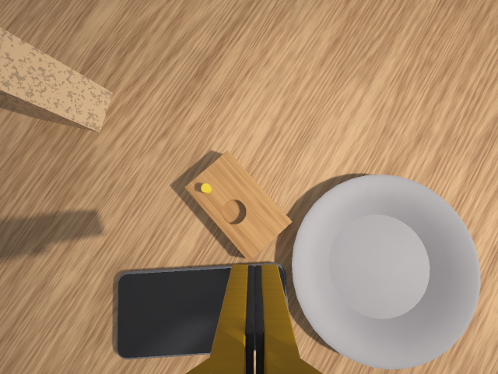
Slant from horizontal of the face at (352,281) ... 0 deg
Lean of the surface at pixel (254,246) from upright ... 90 deg
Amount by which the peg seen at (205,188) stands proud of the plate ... 9 mm
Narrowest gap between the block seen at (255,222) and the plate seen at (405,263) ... 9 mm
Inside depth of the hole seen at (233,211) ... 8 mm
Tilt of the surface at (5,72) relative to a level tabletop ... 60 deg
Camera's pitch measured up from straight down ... 8 deg
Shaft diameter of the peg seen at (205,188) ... 8 mm
